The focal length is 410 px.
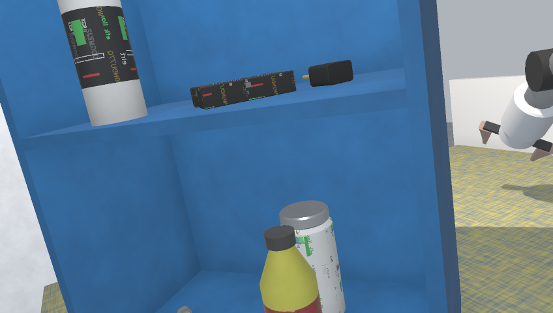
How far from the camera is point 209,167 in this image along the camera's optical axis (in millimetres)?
648

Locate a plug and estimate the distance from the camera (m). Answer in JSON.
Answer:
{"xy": [330, 74], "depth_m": 0.408}

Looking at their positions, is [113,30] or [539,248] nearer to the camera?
[113,30]

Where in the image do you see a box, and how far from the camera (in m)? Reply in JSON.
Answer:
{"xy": [242, 89], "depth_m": 0.399}

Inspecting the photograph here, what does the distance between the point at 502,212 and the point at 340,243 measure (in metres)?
0.37

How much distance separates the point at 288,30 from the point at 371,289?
1.213 ft

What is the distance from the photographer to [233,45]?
1.884 feet

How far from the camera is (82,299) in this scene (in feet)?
1.63

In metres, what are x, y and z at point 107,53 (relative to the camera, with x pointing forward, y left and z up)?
(0.412, 0.170, 0.103)

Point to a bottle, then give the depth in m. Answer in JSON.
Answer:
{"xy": [287, 276], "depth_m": 0.380}

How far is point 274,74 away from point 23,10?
29.3 cm

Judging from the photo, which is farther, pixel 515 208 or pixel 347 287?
pixel 515 208

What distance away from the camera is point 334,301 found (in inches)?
19.80

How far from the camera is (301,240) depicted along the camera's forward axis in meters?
0.48

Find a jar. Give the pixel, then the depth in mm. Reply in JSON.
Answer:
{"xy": [317, 249], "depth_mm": 482}

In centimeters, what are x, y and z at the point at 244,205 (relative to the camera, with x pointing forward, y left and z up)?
(64.0, 5.1, -7.6)

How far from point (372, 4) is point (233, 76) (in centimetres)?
21.4

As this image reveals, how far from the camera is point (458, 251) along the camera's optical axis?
65.2 centimetres

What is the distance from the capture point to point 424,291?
0.54 meters

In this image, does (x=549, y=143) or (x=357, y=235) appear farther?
(x=549, y=143)

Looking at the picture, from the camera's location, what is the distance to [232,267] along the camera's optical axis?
685 millimetres
